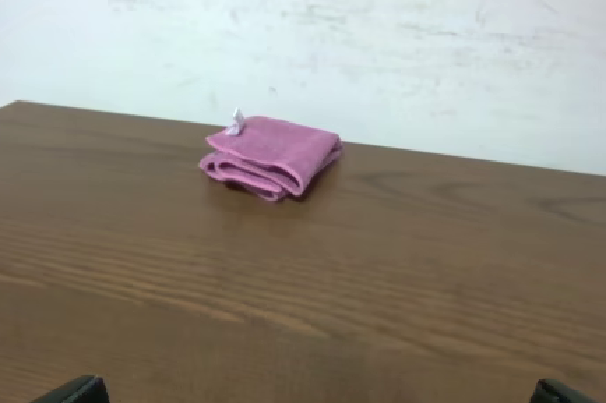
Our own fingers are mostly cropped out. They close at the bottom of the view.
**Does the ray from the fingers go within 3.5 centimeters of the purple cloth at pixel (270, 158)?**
Nope

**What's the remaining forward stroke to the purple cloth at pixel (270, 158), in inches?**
The purple cloth at pixel (270, 158) is 14.9 inches ahead.

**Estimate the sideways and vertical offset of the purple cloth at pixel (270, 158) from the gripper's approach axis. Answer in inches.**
Aligning the claw with the purple cloth at pixel (270, 158) in the gripper's frame takes 1.8 inches left and 2.2 inches down.

